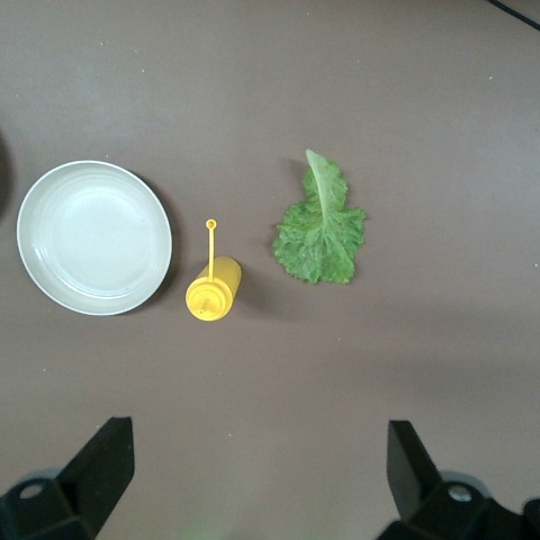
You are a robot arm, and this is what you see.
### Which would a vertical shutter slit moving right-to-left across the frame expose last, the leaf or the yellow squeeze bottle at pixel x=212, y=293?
The yellow squeeze bottle

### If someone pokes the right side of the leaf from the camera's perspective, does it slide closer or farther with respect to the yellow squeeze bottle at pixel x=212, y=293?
Closer

